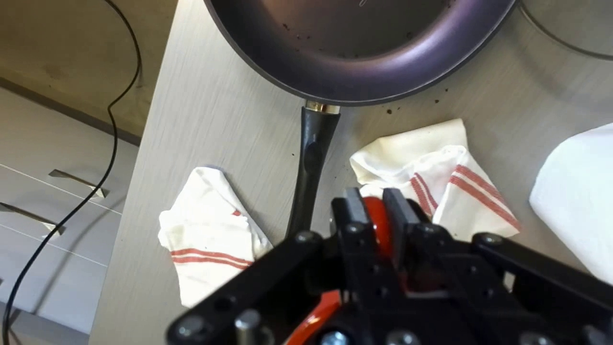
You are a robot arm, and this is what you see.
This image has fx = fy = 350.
Q1. The point at (482, 287) is how far from the camera, in centimetres? Roughly is fine.
A1. 9 cm

Q2. How far is the pan @ (363, 63) from where the picture was taken, in centimetres? Roughly is fine.
A2. 40 cm

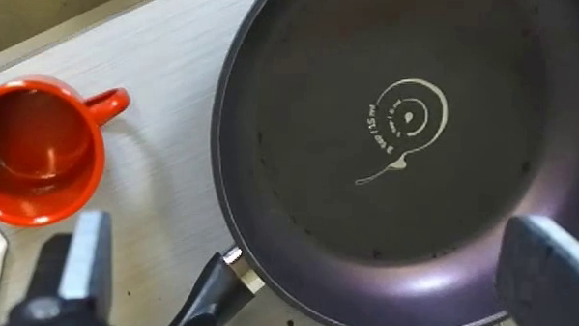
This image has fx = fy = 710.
Q3. The dark frying pan @ (419, 100) is how far from the camera, in centimetres? Roughly is fine.
A3. 57 cm

Q4. How far is the cup @ (30, 150) from where the picture was taken, in centimetres? Roughly is fine.
A4. 50 cm

